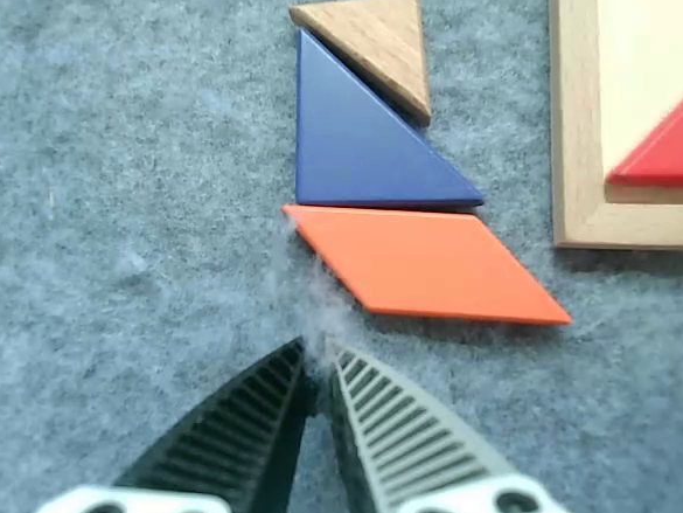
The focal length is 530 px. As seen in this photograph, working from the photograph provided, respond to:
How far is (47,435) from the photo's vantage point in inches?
5.33

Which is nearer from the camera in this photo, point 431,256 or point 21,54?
point 431,256

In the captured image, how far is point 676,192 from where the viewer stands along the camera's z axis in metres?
0.125

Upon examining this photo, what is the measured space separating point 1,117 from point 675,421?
192mm

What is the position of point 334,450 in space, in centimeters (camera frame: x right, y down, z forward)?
(-0.2, 4.7, 12.7)

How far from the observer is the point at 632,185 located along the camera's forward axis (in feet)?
0.414

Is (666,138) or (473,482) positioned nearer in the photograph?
(473,482)

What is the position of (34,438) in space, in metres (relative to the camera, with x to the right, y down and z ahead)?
(-0.078, 0.046, 0.136)

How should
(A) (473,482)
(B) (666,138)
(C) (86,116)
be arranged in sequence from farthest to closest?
(C) (86,116)
(B) (666,138)
(A) (473,482)

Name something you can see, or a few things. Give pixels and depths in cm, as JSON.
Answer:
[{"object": "orange parallelogram", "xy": [429, 265], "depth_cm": 12.5}, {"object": "tray", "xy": [573, 119], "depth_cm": 12.9}]

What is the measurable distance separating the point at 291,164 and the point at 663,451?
11.6 centimetres

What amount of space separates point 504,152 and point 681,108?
4.2cm

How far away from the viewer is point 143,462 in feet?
0.283

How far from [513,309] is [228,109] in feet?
0.296

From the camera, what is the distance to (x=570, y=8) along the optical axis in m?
0.133

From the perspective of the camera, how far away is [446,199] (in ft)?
0.418

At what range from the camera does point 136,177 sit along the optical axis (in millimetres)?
143

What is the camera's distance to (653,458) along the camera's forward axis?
0.409 ft
